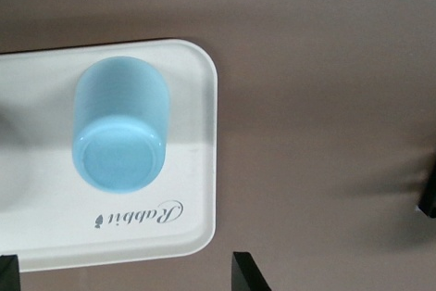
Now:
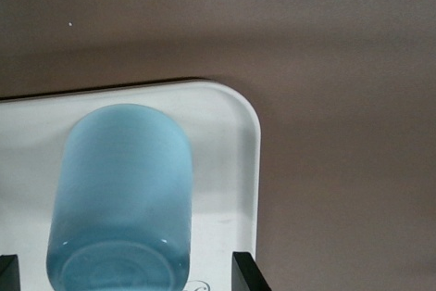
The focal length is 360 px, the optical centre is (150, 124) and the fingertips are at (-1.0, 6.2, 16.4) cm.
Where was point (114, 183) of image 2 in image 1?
[116, 98]
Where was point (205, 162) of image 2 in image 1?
[178, 103]
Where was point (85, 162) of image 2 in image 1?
[95, 90]
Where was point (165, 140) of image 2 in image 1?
[150, 79]
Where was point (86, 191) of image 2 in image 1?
[98, 103]
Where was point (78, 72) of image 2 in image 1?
[87, 32]
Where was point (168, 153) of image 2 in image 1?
[151, 87]
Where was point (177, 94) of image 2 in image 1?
[158, 50]
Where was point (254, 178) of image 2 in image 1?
[213, 114]
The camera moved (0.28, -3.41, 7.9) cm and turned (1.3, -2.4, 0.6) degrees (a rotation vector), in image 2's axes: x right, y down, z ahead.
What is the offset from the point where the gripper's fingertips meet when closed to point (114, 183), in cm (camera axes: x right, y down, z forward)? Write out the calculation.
Match in image 1: (116, 98)
Lens distortion: small
Without the rotation = (116, 98) rotated by (-1.3, 2.4, -0.6) degrees = (131, 107)
Disparity in y = 107 - 183 = -76 px
Pixels from centre = 107 - 124 = -17 px
Depth = (focal length * move down - pixels from centre * move ahead) / disparity = (360 * (-3.41) - (-17) * 7.9) / (-76) = (-1227.6 - (-134.3)) / (-76) = -1093.3 / (-76) = 14.4 cm
Right of the camera = (x - centre x) * depth / focal length = (114 - 150) * 14.4 / 360 = -1.4 cm
Down from the camera = (y - centre y) * depth / focal length = (183 - 124) * 14.4 / 360 = 2.4 cm
Offset = (right, down, depth) - fingertips = (-1.4, 2.4, 14.4) - (-1.0, 6.2, 16.4) = (-0.4, -3.8, -2.0) cm
Would closing now pinch that exact spot? no
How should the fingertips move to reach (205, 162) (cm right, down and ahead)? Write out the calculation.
Match in image 1: (178, 103)
Lens distortion: small
Without the rotation = (178, 103) rotated by (-1.3, 2.4, -0.6) degrees = (193, 111)
Disparity in y = 111 - 162 = -51 px
Pixels from centre = 111 - 124 = -13 px
Depth = (focal length * move down - pixels from centre * move ahead) / disparity = (360 * (-3.41) - (-13) * 7.9) / (-51) = (-1227.6 - (-102.7)) / (-51) = -1124.9 / (-51) = 22.1 cm
Right of the camera = (x - centre x) * depth / focal length = (205 - 150) * 22.1 / 360 = 3.4 cm
Down from the camera = (y - centre y) * depth / focal length = (162 - 124) * 22.1 / 360 = 2.3 cm
Offset = (right, down, depth) - fingertips = (3.4, 2.3, 22.1) - (-1.0, 6.2, 16.4) = (4.4, -3.9, 5.7) cm
Would closing now pinch that exact spot? no
